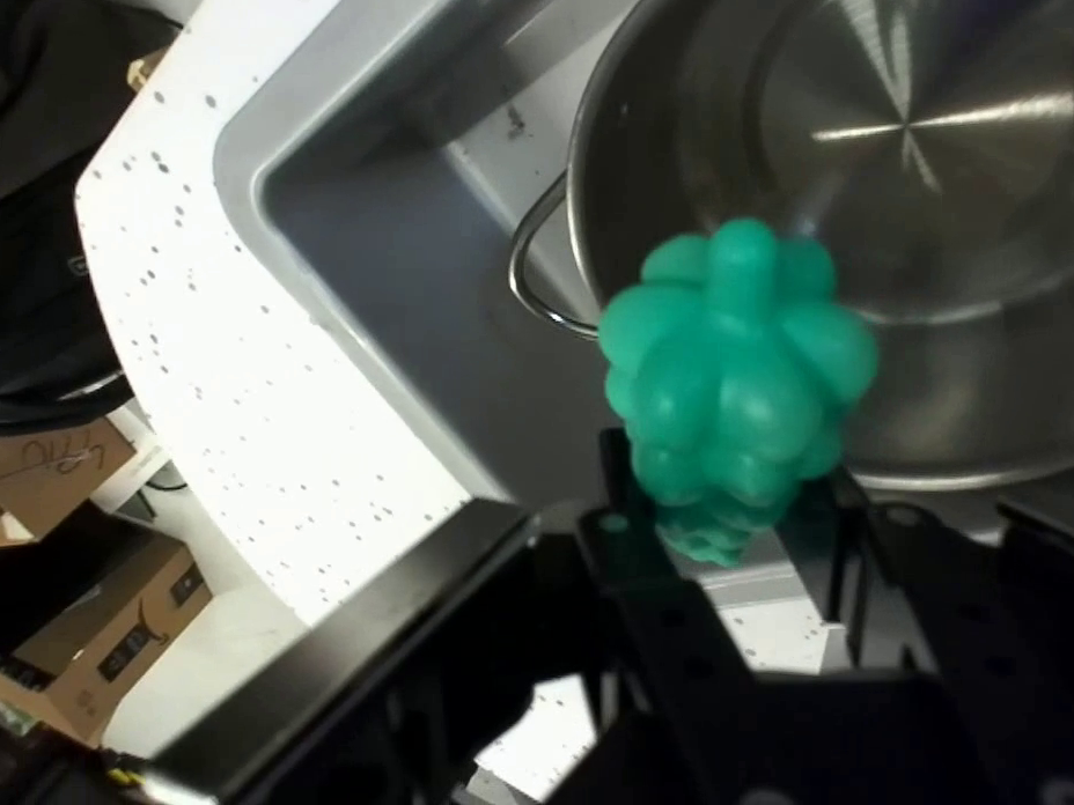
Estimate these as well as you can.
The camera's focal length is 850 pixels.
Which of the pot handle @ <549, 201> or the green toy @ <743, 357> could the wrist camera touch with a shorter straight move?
the green toy
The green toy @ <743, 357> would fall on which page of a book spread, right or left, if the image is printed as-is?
right
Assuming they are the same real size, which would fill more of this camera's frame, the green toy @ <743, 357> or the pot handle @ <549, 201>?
the green toy
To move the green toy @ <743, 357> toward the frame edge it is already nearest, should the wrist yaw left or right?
left
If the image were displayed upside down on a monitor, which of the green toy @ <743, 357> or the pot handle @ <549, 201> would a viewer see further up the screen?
the green toy
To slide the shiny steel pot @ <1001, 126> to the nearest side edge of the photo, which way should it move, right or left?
right
